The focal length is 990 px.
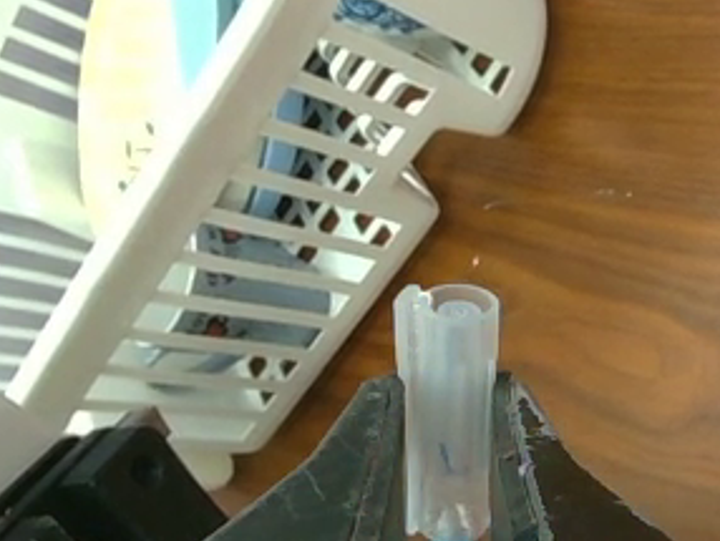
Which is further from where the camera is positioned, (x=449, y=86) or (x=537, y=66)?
(x=537, y=66)

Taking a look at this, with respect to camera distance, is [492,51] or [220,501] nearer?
[492,51]

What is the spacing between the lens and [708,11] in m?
0.389

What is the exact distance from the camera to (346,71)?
15.61 inches

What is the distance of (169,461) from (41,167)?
18.11 inches

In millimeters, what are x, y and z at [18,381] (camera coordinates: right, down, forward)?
(-135, 44, 407)

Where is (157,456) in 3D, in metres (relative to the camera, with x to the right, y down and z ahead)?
(-0.045, 0.042, 0.228)

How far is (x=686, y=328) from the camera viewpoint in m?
0.364

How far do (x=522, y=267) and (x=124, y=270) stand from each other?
0.168 m

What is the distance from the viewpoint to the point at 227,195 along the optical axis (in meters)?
0.409

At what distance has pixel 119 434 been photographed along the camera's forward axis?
22.7cm

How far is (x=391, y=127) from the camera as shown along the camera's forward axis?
0.441m

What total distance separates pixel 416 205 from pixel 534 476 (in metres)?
0.359

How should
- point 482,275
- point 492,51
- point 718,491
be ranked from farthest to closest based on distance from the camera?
1. point 482,275
2. point 492,51
3. point 718,491

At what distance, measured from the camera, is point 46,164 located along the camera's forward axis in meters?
0.651

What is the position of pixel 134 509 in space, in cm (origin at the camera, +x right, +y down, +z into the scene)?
(-4.8, 5.2, 21.8)

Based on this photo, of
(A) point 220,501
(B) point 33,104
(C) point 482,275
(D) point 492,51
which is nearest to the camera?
(D) point 492,51

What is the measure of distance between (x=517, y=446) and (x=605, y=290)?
0.975 feet

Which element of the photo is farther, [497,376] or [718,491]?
[718,491]

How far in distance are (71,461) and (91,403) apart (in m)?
0.224

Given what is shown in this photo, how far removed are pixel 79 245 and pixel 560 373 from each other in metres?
0.375

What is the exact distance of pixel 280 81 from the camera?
360 millimetres

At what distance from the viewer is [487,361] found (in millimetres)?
140
